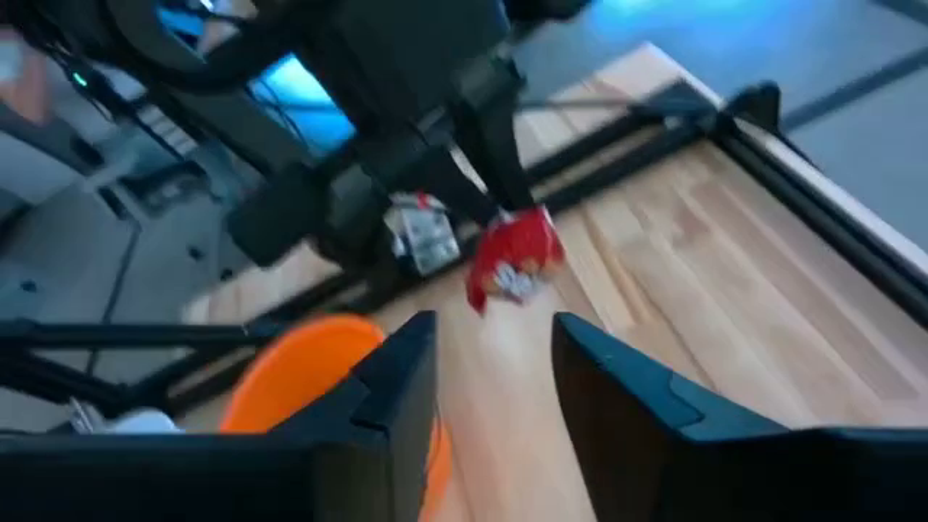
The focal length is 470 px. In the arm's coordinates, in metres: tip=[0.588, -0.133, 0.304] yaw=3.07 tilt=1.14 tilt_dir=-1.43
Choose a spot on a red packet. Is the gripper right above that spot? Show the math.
Red packet: pixel (519, 248)
Where the gripper would land: below the picture
Error right in the picture ≈ -0.007 m
Error up in the picture ≈ 0.074 m
Picture right, in the arm's axes = (cos(yaw), sin(yaw)) = (cos(3.07), sin(3.07)) = (-0.997, 0.072)
Picture up, in the arm's axes = (-sin(yaw), cos(yaw)) = (-0.072, -0.997)
Move = error right × picture right + error up × picture up = -0.007 × (-0.997, 0.072) + 0.074 × (-0.072, -0.997) = (0.002, -0.074) m
Goal = tip + move = (0.588, -0.133) + (0.002, -0.074) = (0.590, -0.207) m
Length of the move = √(0.002² + (-0.074)²) = 0.074 m
Lined up (within 0.02 m)? 0.074 ≥ 0.02, so no
